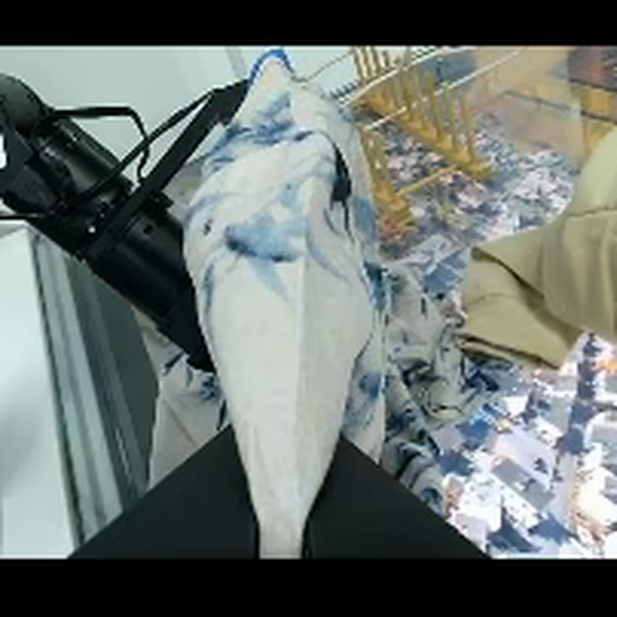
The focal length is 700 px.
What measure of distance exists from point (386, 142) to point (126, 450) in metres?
0.584

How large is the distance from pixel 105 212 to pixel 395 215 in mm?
463

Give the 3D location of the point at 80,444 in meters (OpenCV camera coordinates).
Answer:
(-0.234, 0.140, 0.705)

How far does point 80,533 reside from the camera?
2.004 ft

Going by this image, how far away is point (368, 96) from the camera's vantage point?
1126mm

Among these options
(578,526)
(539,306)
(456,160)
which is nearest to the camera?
(578,526)

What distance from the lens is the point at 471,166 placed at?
0.896 meters

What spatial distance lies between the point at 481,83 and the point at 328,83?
10.33 inches

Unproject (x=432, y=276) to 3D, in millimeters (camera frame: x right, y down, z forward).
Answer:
(130, -34, 750)

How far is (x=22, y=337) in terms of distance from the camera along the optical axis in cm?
88.9

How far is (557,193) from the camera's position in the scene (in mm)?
799

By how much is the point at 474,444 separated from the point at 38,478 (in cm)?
41.5

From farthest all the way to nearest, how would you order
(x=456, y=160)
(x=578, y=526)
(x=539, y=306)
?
(x=456, y=160)
(x=539, y=306)
(x=578, y=526)

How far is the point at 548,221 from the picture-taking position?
76.6 centimetres

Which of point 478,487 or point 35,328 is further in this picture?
point 35,328

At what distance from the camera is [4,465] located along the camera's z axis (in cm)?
69.9

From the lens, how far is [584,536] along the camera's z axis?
47.6 centimetres

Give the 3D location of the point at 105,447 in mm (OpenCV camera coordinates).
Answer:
(-204, 140, 692)

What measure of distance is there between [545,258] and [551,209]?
144 mm

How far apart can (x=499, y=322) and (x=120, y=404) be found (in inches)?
15.60

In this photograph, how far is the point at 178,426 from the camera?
1.949 ft

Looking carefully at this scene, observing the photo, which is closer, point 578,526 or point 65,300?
point 578,526
